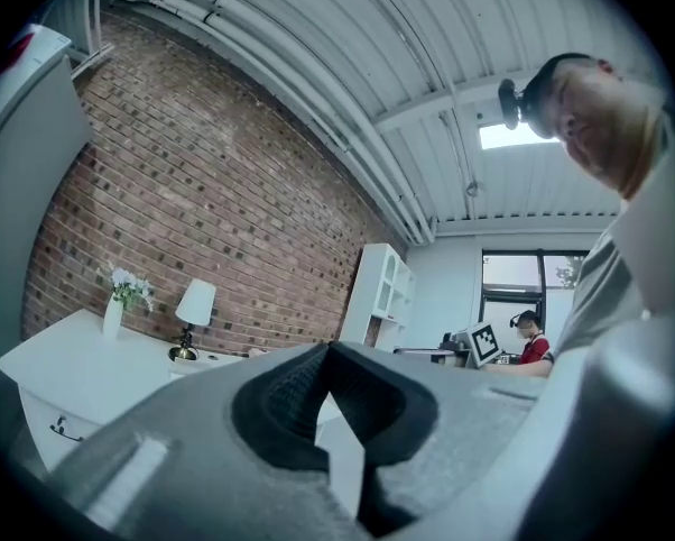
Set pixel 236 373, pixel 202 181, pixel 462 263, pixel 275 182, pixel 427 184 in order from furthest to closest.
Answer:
pixel 462 263 > pixel 427 184 > pixel 275 182 > pixel 202 181 > pixel 236 373

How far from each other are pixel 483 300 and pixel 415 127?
2345 mm

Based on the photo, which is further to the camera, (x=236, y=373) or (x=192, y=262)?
(x=192, y=262)

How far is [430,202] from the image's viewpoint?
7.058ft

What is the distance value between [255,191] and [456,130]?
1.831 metres

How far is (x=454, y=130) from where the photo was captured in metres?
1.117

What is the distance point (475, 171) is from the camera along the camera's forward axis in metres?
1.416

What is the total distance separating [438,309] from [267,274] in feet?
7.168

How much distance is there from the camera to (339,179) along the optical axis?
1.482 metres

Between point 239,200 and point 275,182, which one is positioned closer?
point 239,200

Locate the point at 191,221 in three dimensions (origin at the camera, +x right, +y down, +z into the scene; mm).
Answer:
(-760, -249, 690)

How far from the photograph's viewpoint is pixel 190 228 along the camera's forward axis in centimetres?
69.0

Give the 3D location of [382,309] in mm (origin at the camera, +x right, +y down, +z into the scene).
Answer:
(423, 362, 1540)

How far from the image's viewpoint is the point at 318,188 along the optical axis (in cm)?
130.7

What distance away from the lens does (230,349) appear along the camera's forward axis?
0.872 meters

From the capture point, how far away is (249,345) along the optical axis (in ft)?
3.162

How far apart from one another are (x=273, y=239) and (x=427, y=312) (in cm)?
215.8

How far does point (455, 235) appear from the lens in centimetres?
229.4

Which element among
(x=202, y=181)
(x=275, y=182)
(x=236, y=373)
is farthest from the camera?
(x=275, y=182)

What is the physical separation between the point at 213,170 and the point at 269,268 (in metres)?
0.692

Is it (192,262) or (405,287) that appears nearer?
(192,262)

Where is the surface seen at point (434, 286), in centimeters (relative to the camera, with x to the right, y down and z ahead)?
(139.5, 24.2, 226.3)

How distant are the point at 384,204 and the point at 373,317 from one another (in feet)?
4.580
